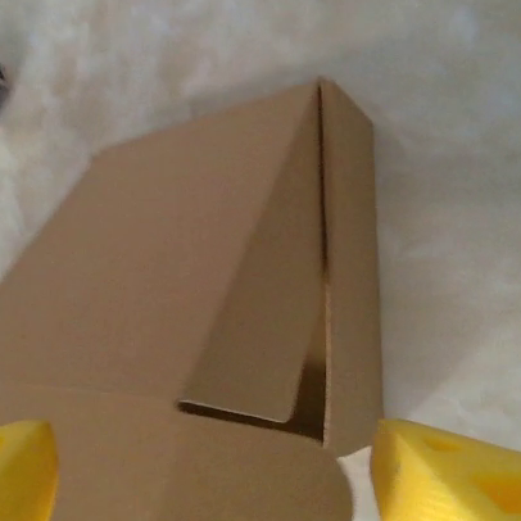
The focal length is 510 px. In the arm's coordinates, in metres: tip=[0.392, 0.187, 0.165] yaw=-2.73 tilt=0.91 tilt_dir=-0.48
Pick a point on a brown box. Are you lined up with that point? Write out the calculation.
Brown box: pixel (186, 320)
Going straight down, the gripper lands at: (282, 430)
Error right in the image ≈ -0.038 m
Error up in the image ≈ 0.028 m
Image right, in the arm's axes = (cos(yaw), sin(yaw)) = (cos(-2.73), sin(-2.73)) = (-0.916, -0.400)
Image up, in the arm's axes = (-sin(yaw), cos(yaw)) = (0.400, -0.916)
Move = error right · image right + error up · image up = -0.038 · (-0.916, -0.400) + 0.028 · (0.400, -0.916) = (0.046, -0.010) m
Goal = tip + move = (0.392, 0.187) + (0.046, -0.010) = (0.438, 0.177) m
Length of the move = √(0.046² + (-0.010)²) = 0.047 m
Lined up (within 0.02 m)? 0.047 ≥ 0.02, so no
